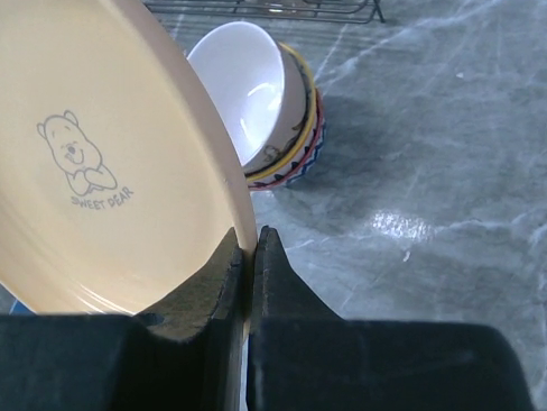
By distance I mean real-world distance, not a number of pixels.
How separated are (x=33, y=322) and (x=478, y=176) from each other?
0.35 meters

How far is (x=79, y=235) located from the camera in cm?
20.9

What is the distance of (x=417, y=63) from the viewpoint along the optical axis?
0.38 meters

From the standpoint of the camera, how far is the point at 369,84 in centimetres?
39.7

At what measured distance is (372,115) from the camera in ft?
1.28

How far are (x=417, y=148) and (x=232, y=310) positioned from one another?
1.027 ft

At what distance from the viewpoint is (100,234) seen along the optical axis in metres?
0.20

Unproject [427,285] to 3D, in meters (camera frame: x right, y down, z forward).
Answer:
(0.116, 0.060, 0.335)

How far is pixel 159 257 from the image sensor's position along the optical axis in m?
0.19

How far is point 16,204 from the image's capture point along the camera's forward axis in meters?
0.21

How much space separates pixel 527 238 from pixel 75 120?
294 mm

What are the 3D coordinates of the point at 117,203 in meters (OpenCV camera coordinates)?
(-0.065, -0.001, 0.182)

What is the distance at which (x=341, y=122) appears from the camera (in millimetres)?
404

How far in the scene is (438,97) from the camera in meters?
0.36

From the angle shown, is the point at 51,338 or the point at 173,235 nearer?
the point at 51,338

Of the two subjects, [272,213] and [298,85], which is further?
[272,213]

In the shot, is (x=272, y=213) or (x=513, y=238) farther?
(x=272, y=213)

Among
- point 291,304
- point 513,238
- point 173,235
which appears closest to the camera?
point 291,304

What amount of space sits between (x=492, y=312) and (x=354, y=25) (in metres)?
0.28

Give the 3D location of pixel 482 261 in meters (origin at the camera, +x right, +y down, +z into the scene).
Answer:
(0.150, 0.040, 0.319)

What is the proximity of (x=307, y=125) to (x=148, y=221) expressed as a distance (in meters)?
0.18

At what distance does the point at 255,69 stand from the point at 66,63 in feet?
0.72

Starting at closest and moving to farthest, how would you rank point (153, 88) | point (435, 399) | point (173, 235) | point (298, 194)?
point (435, 399), point (153, 88), point (173, 235), point (298, 194)
